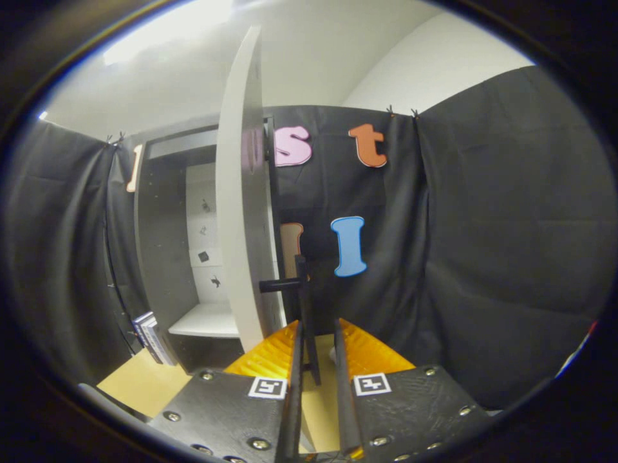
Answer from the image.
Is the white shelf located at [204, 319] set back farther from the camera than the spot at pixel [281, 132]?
No
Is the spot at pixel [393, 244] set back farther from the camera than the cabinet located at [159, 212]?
Yes
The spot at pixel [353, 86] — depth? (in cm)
It's about 170.4 centimeters away.
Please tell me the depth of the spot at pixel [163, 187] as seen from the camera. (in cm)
The depth is 52.7 centimeters.
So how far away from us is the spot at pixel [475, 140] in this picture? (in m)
It's roughly 0.558 meters from the lens.
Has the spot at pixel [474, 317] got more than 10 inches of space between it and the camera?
Yes
